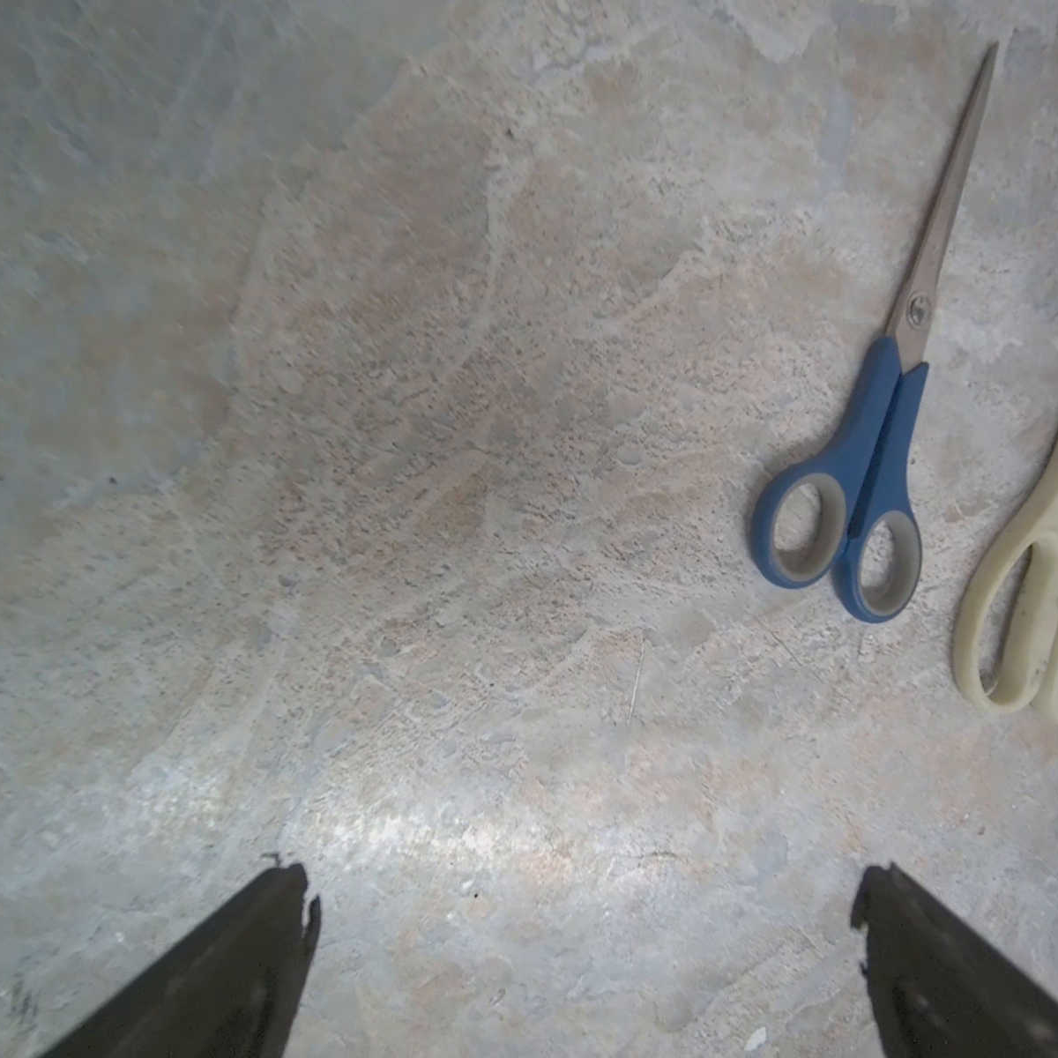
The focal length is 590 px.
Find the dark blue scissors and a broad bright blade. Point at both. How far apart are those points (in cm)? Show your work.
Dark blue scissors: pixel (853, 475), depth ~ 17.8 cm
Broad bright blade: pixel (919, 299), depth ~ 18.3 cm
Offset in the image plane ~ 5.6 cm
Depth offset = 18.3 - 17.8 = 0.5 cm
Total distance = sqrt(offset in the image plane**2 + depth offset**2) = sqrt(5.6**2 + 0.5**2) = 5.6 cm
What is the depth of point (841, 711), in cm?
20.0
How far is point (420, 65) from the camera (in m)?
0.132
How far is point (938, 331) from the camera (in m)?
0.195
